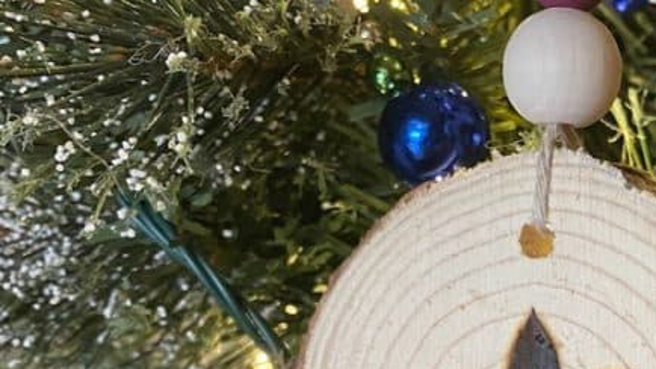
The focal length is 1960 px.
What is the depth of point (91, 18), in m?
0.316
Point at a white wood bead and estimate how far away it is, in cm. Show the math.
Pixel: (561, 68)
Endpoints: (549, 124), (575, 8)
Size in pixels = √((575 - 549)² + (124 - 8)²) = 119 px
Real size ≈ 1.7 cm
Distance from the camera = focal length × real size / size in pixels = 1960 × 1.7 / 119 = 28.0 cm
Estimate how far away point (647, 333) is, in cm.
26.8
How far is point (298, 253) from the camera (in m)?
0.358
